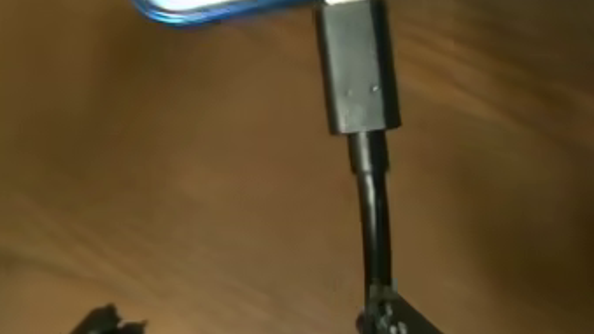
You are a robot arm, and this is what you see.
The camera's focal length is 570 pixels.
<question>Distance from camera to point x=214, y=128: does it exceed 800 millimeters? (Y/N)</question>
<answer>N</answer>
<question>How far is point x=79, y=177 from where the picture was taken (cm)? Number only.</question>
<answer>35.3</answer>
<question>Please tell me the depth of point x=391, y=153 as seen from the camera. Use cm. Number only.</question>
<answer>32.9</answer>
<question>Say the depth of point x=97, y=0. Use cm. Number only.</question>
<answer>41.4</answer>
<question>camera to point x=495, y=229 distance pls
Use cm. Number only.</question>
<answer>30.4</answer>
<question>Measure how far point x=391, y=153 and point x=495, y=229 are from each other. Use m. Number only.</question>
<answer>0.066</answer>
